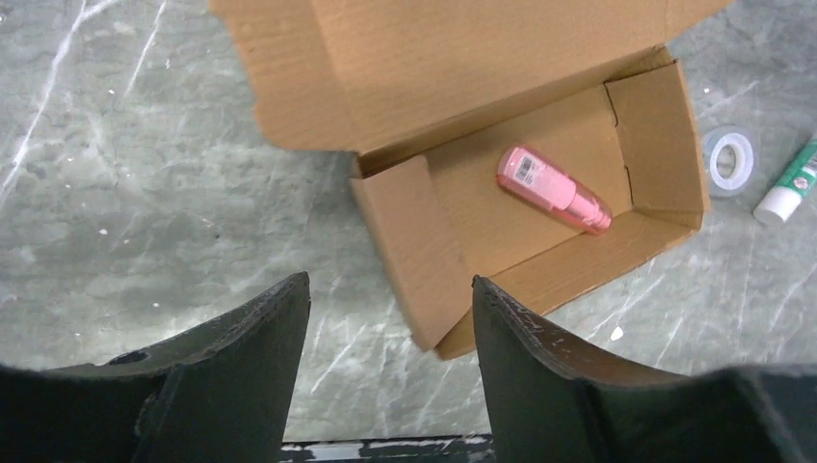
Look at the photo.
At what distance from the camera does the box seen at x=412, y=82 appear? Approximately 18.3 cm.
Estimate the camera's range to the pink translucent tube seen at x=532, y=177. Around 24.3 cm.
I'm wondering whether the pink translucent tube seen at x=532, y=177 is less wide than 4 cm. Yes
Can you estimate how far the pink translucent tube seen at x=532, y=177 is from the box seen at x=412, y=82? About 9.9 cm, straight-line.
